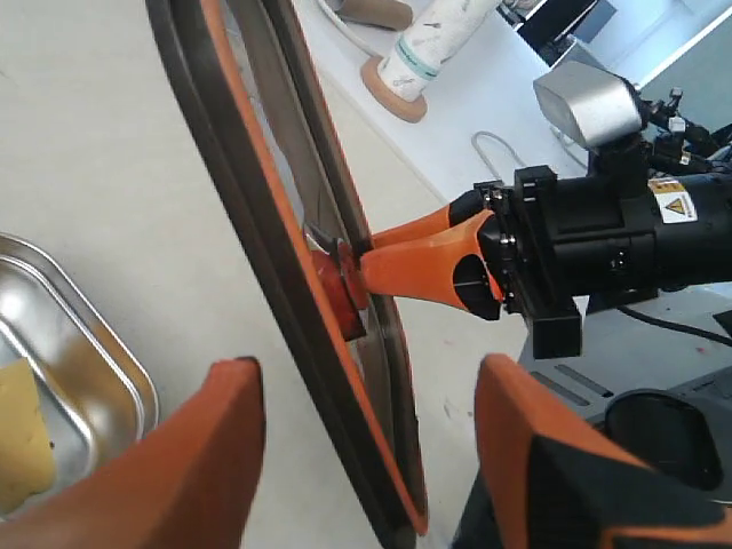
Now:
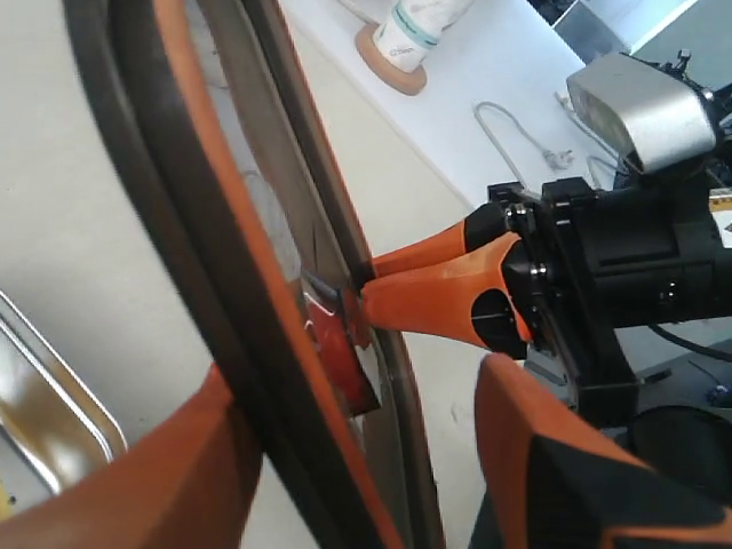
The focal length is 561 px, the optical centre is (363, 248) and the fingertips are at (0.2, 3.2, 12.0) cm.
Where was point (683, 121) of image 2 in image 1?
[615, 106]
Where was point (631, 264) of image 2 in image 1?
[585, 232]
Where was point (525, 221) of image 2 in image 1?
[501, 205]
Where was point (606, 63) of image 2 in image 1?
[564, 68]
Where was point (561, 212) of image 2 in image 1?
[527, 191]
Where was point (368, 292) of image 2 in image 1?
[366, 260]
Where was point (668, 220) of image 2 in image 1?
[615, 197]
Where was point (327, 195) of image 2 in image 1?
[330, 164]
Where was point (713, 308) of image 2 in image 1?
[657, 275]
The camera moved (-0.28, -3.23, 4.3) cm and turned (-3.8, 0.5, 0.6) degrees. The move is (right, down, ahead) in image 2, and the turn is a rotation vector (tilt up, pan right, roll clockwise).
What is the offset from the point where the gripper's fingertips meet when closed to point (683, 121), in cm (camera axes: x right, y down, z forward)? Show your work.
Match in image 1: (615, 106)
Lens distortion: small
Corrected for the turn = (615, 106) rotated by (3.8, -0.5, -0.6) degrees = (612, 64)
Parallax in x = 612 - 683 = -71 px
Pixels from centre = 612 - 363 = 249 px
Depth = (focal length · move right - pixels from centre · move ahead) / parallax = (561 · (-0.28) - 249 · 4.3) / (-71) = (-157.08 - 1070.7) / (-71) = -1227.78 / (-71) = 17.3 cm
Right of the camera ≈ 9.7 cm
Down from the camera ≈ -3.9 cm
Offset = (right, down, depth) - fingertips = (9.7, -3.9, 17.3) - (0.2, 3.2, 12.0) = (9.5, -7.1, 5.3) cm
Would the fingertips close on that exact spot? no
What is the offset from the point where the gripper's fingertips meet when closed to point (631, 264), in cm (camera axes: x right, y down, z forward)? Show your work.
Match in image 1: (585, 232)
Lens distortion: small
Corrected for the turn = (585, 232) rotated by (3.8, -0.5, -0.6) degrees = (580, 192)
Parallax in y = 192 - 264 = -72 px
Pixels from centre = 192 - 248 = -56 px
Depth = (focal length · move down - pixels from centre · move ahead) / parallax = (561 · (-3.23) - (-56) · 4.3) / (-72) = (-1812.03 - (-240.8)) / (-72) = -1571.23 / (-72) = 21.8 cm
Right of the camera = (x - centre x) · depth / focal length = (631 - 363) · 21.8 / 561 = 10.4 cm
Down from the camera = (y - centre y) · depth / focal length = (264 - 248) · 21.8 / 561 = 0.6 cm
Offset = (right, down, depth) - fingertips = (10.4, 0.6, 21.8) - (0.2, 3.2, 12.0) = (10.2, -2.6, 9.8) cm
Would the fingertips close on that exact spot? no
